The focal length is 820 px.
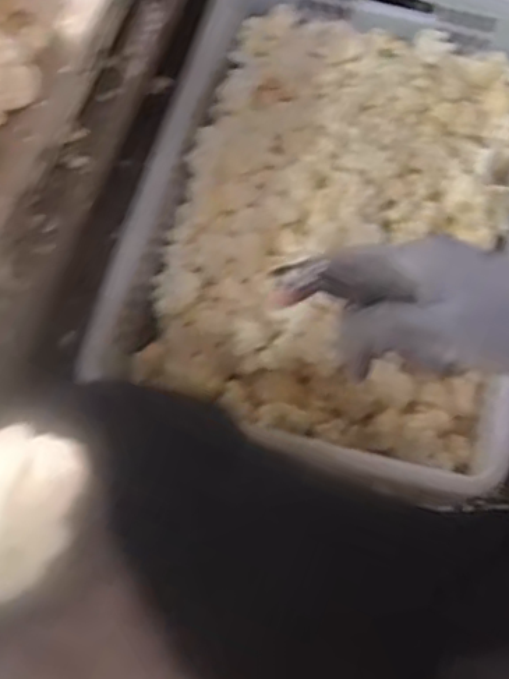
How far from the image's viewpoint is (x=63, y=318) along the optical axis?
726 millimetres

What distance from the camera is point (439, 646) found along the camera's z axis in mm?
434

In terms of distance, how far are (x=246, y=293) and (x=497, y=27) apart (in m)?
0.396

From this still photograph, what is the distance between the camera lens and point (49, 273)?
0.594 m

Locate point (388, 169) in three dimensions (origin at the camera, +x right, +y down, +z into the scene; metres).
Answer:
(0.129, -0.165, 0.776)

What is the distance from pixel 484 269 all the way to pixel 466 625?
7.48 inches

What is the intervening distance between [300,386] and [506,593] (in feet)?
1.024

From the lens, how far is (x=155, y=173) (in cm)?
78.8

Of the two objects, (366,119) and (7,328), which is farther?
(366,119)

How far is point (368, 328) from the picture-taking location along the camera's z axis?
404 mm

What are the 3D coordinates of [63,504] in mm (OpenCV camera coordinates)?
(-73, 62, 342)

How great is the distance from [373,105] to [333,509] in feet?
1.487

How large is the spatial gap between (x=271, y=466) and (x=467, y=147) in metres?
0.441

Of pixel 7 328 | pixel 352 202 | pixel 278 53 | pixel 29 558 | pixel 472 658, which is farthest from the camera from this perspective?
pixel 278 53

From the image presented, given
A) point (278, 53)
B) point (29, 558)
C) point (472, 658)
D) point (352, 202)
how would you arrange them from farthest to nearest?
1. point (278, 53)
2. point (352, 202)
3. point (472, 658)
4. point (29, 558)

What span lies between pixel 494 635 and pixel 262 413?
31.8cm

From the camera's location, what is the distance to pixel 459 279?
0.386 meters

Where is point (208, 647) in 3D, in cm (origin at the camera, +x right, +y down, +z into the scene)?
(-2.0, 14.8, 43.0)

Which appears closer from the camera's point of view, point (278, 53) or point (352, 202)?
point (352, 202)

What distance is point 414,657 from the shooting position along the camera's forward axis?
0.433 metres

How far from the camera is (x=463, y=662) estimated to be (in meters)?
0.419

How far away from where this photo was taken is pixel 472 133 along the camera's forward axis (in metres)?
0.815

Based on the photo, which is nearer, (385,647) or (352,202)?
(385,647)
